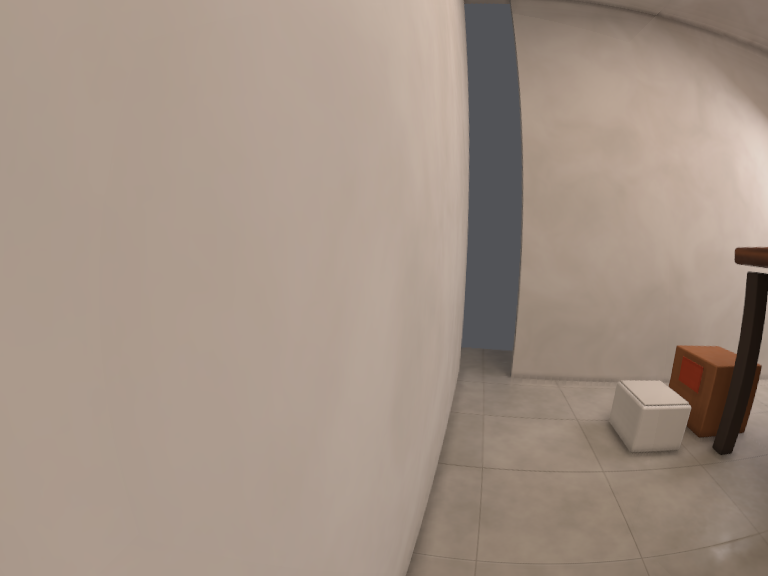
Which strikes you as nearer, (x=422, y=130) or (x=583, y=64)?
(x=422, y=130)

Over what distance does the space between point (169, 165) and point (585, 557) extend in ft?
3.094

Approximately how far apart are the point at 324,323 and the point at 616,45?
238.6 centimetres

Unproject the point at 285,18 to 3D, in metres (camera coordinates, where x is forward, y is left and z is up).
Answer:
(0.108, 0.037, 0.102)

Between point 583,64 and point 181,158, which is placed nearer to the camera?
point 181,158

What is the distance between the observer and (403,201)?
1.054 feet

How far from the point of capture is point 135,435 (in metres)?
0.065

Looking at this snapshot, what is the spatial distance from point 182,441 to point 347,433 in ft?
0.464

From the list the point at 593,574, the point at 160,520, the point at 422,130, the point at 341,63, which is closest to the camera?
the point at 160,520

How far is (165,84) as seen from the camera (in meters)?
0.066

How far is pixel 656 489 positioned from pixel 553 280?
1180 millimetres

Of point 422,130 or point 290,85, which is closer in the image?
point 290,85

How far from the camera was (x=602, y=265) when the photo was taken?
165.6 centimetres

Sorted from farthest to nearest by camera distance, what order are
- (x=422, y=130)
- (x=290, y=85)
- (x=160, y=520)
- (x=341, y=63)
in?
(x=422, y=130)
(x=341, y=63)
(x=290, y=85)
(x=160, y=520)

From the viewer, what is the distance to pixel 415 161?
0.368 meters

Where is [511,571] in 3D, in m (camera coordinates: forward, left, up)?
(0.566, -0.267, -0.595)

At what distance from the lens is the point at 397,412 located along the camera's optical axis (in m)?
0.355

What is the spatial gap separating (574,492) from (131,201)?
1130 mm

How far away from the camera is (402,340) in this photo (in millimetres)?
354

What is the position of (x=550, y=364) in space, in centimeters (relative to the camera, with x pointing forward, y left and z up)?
(177.1, -88.9, -40.8)

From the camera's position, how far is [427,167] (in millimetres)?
448

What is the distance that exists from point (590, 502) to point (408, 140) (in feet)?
3.292

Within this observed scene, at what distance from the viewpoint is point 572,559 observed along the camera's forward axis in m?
0.567
